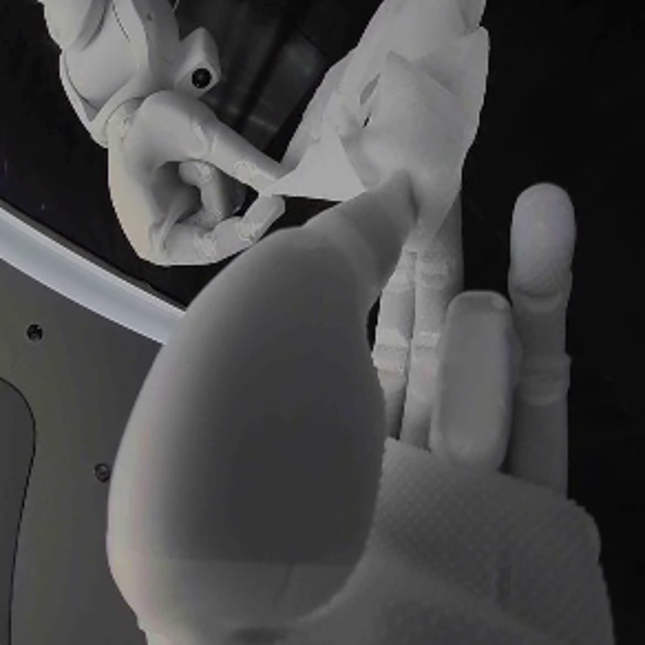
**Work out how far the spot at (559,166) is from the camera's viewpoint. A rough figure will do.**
It's 0.44m away.

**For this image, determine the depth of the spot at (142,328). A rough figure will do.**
Maybe 1.26m.

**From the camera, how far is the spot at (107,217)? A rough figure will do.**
The spot at (107,217) sits about 1.15m away.

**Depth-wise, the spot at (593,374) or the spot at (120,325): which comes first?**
The spot at (593,374) is nearer.

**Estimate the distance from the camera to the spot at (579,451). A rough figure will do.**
Depth: 0.38m.

